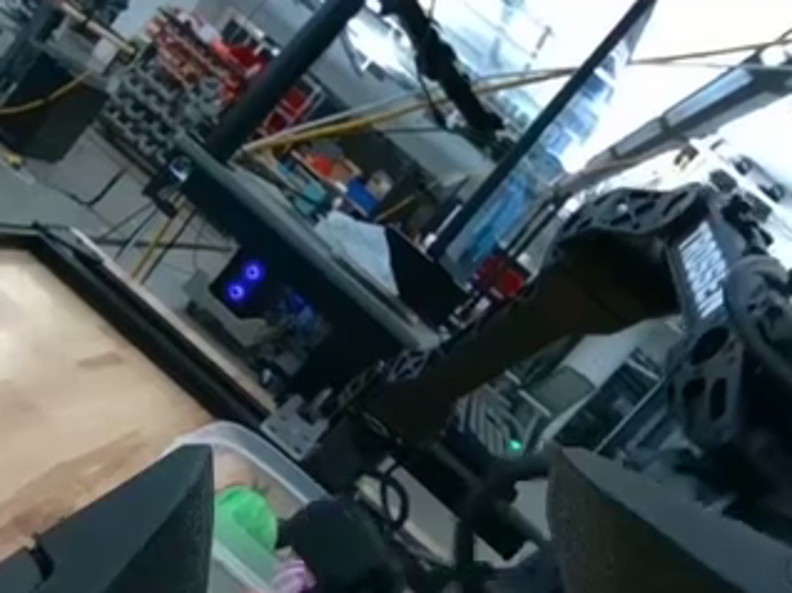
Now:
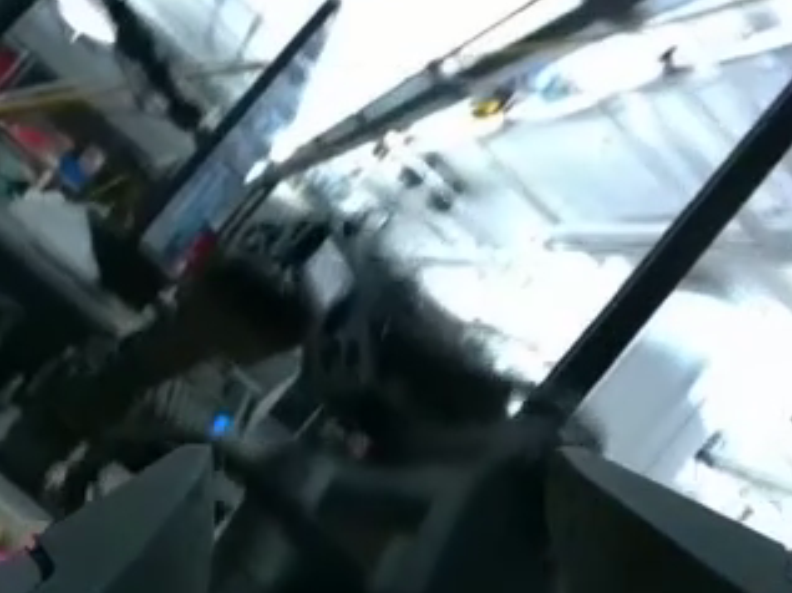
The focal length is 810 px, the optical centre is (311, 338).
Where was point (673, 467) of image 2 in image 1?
out of view
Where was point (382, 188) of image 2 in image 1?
hidden
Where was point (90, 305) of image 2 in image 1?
[392, 319]
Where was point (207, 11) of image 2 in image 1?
[493, 28]
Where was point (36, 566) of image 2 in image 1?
on the gripper
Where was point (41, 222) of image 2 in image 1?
[343, 240]
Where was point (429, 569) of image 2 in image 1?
moved
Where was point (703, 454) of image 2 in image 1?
out of view
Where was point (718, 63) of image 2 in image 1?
out of view
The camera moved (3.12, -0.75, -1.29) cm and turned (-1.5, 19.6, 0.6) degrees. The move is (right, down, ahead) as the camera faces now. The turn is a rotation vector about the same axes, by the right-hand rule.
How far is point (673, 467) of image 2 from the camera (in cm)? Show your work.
Match in image 1: out of view, so can't triangulate
Depth ≈ 409.4 cm
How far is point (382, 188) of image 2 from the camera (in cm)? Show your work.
Match in image 1: hidden, so can't triangulate
Depth ≈ 544.1 cm
